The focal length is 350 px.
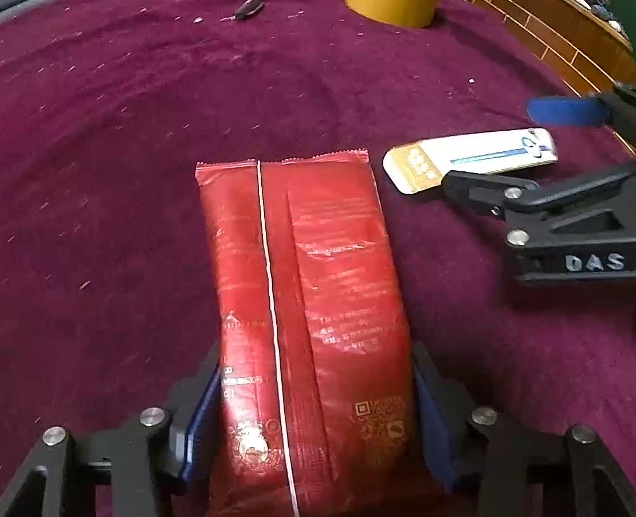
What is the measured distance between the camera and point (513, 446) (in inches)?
2.40

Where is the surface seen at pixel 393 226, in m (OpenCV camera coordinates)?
(0.037, -0.016, 0.170)

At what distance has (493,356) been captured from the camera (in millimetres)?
140

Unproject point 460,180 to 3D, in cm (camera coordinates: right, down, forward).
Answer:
(6.7, -3.7, 15.3)

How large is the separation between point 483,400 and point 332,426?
0.253ft

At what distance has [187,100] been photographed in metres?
0.202

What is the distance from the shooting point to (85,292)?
0.130 m

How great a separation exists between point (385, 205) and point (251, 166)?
0.229ft

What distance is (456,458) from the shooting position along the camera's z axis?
0.212ft

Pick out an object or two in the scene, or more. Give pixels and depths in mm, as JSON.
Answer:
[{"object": "glossy red foil packet", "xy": [309, 305], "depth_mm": 114}]

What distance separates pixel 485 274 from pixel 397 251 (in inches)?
1.86

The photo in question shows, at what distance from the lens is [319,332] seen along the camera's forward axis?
0.357 ft

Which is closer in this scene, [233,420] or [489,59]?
[233,420]

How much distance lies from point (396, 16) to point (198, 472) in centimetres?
40.8

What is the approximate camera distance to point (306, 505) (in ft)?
0.260

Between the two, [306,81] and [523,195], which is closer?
[523,195]

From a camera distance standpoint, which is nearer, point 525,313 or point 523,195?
point 523,195

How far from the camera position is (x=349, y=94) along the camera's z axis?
0.740ft
